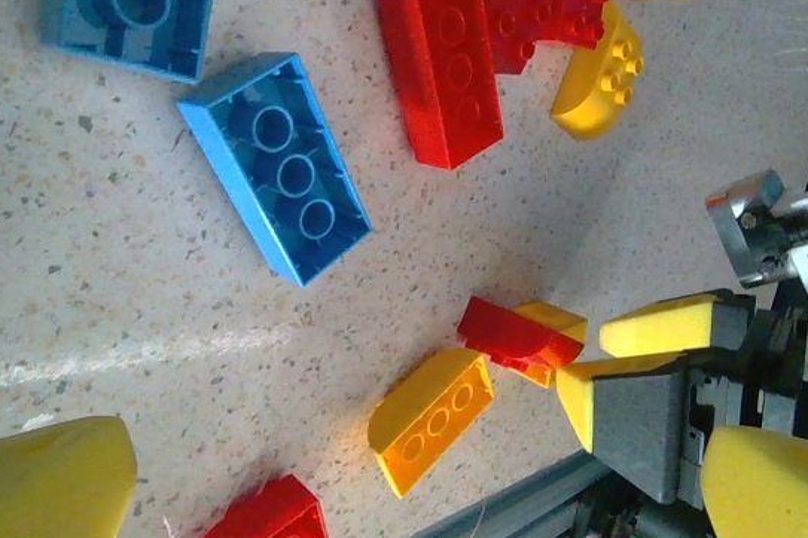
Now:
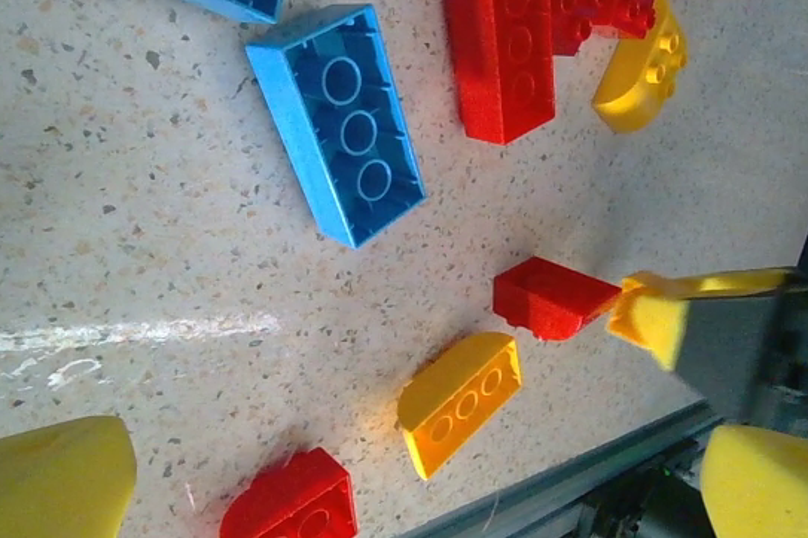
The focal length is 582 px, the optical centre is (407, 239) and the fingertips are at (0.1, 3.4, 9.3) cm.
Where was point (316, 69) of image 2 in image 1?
[247, 120]
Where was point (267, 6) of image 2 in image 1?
[188, 68]
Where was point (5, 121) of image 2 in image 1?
out of view
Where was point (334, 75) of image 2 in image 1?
[264, 124]
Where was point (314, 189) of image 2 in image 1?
[258, 232]
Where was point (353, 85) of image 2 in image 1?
[285, 132]
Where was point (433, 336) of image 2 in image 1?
[402, 356]
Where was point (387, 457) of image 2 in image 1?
[365, 475]
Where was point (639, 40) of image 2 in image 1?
[590, 51]
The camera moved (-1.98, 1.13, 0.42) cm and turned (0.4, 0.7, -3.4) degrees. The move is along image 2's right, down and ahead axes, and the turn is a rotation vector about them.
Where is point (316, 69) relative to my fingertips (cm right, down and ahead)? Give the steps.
In image 1: (247, 120)
Lens distortion: small
With the camera's turn undone = (247, 120) rotated by (-0.4, -0.7, 3.4) degrees = (247, 114)
Parallax in x = 247 - 316 = -69 px
Pixels from centre = 247 - 407 = -160 px
Depth = (focal length · move right - pixels from centre · move ahead) / parallax = (582 · (-1.98) - (-160) · 0.42) / (-69) = (-1152.36 - (-67.2)) / (-69) = -1085.16 / (-69) = 15.7 cm
Right of the camera = (x - centre x) · depth / focal length = (316 - 407) · 15.7 / 582 = -2.5 cm
Down from the camera = (y - centre y) · depth / focal length = (69 - 239) · 15.7 / 582 = -4.6 cm
From the fingertips = (right, down, depth) - fingertips = (-2.5, -4.6, 15.7) - (0.1, 3.4, 9.3) = (-2.6, -8.0, 6.4) cm
Is that point where the fingertips would close? no
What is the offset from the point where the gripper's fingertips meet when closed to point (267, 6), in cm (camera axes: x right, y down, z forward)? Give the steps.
In image 1: (188, 68)
Lens distortion: small
With the camera's turn undone = (188, 68) rotated by (-0.4, -0.7, 3.4) degrees = (191, 59)
Parallax in x = 191 - 267 = -76 px
Pixels from centre = 191 - 407 = -216 px
Depth = (focal length · move right - pixels from centre · move ahead) / parallax = (582 · (-1.98) - (-216) · 0.42) / (-76) = (-1152.36 - (-90.72)) / (-76) = -1061.64 / (-76) = 14.0 cm
Right of the camera = (x - centre x) · depth / focal length = (267 - 407) · 14.0 / 582 = -3.4 cm
Down from the camera = (y - centre y) · depth / focal length = (6 - 239) · 14.0 / 582 = -5.6 cm
From the fingertips = (right, down, depth) - fingertips = (-3.4, -5.6, 14.0) - (0.1, 3.4, 9.3) = (-3.5, -9.0, 4.7) cm
Is that point where the fingertips would close? no
